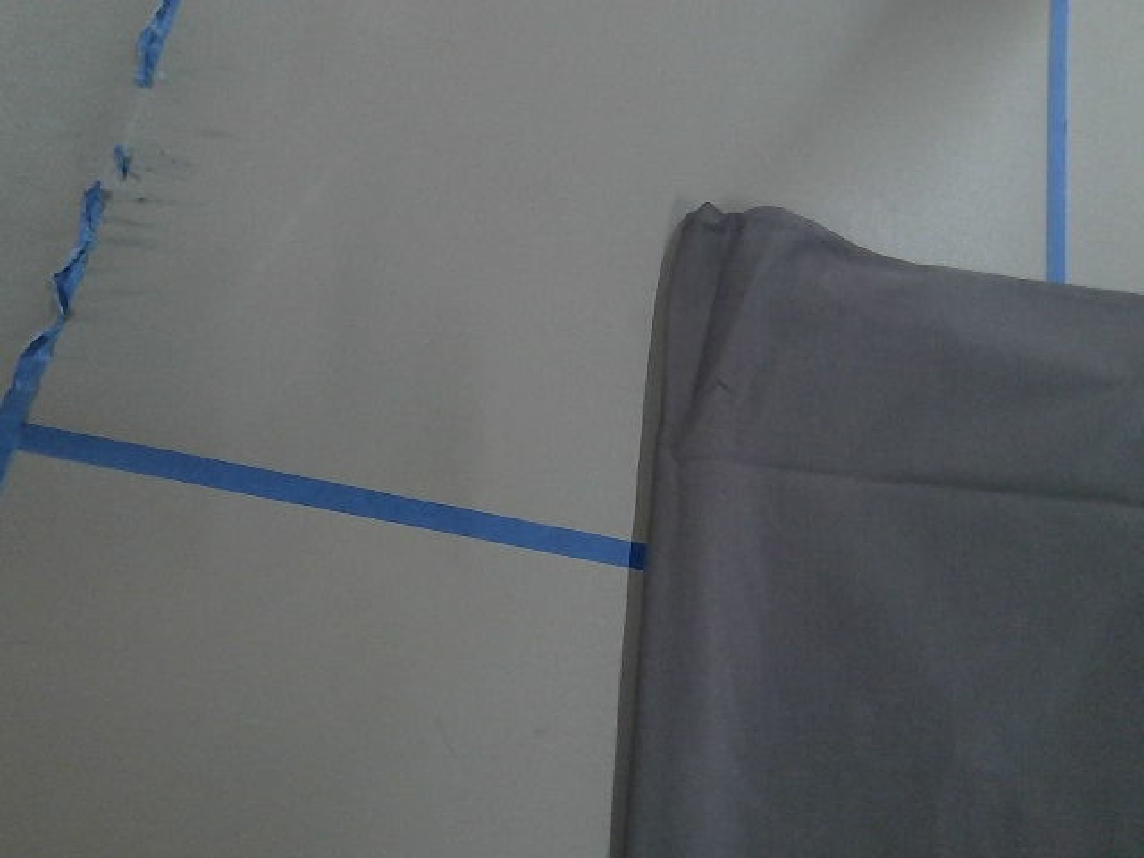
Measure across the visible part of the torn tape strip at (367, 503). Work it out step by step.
True size ~ 22.6 cm
Endpoints: (21, 436), (644, 557)
Size in the image = sqrt((644 - 21)**2 + (557 - 436)**2) = 635 px
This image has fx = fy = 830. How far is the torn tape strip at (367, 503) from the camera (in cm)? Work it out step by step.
Distance from the camera = focal length * true size / size in the image = 830 * 22.6 / 635 = 29.5 cm
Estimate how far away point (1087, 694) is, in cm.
32.8
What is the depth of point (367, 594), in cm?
29.6
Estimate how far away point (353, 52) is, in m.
0.347
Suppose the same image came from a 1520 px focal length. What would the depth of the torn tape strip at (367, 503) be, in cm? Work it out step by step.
Distance from the camera = focal length * true size / size in the image = 1520 * 22.6 / 635 = 54.1 cm
